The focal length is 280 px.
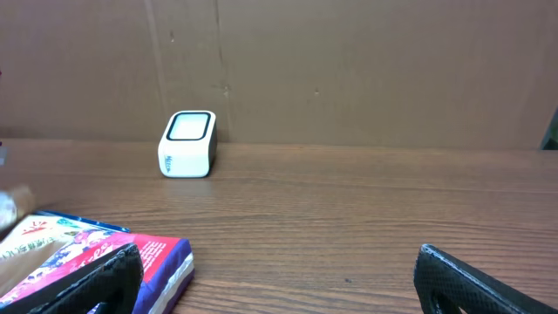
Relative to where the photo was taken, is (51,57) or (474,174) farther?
(51,57)

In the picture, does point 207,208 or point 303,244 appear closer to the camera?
point 303,244

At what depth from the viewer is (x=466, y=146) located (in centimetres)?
60.3

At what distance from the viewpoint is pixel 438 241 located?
1.166 ft

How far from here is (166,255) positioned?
266 millimetres

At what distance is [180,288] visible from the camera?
0.918ft

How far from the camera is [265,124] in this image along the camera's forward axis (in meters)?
0.627

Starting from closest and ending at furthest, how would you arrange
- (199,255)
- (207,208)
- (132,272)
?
(132,272), (199,255), (207,208)

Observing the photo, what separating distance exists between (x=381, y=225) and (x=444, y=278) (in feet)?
1.071

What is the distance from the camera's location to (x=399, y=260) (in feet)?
1.077

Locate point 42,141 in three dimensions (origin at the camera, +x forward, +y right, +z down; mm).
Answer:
(678, -567, -34)

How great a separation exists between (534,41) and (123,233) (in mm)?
721

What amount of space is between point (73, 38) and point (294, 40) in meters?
0.463

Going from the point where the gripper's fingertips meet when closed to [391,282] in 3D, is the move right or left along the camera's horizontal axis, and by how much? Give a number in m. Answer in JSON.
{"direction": "right", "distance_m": 0.124}

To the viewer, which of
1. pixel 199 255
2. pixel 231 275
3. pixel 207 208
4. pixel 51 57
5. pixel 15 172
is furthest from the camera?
pixel 51 57

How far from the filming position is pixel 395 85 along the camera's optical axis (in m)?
0.566

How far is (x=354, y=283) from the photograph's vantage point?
0.983 feet

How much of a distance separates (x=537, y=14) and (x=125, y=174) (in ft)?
2.583

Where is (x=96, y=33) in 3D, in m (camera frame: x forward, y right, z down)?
(0.580, -0.373, -0.253)

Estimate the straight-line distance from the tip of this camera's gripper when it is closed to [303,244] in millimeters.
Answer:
273

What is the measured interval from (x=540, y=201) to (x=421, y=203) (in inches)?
7.16

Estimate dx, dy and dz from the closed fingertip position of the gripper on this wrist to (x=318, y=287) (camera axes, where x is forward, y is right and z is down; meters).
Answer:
(0.202, 0.045, 0.104)

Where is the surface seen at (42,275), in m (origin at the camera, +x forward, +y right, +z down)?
(0.248, -0.207, 0.105)

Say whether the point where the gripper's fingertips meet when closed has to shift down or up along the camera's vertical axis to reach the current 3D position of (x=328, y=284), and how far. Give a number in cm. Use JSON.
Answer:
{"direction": "down", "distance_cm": 10.2}

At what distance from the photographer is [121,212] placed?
419 mm

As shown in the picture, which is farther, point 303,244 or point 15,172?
point 15,172

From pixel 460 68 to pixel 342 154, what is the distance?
278mm
